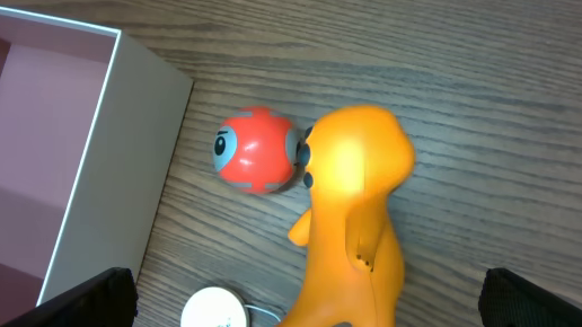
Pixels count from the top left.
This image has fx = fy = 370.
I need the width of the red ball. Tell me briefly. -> Something like 5.4 cm.
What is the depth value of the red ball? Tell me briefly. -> Its depth is about 22.6 cm.
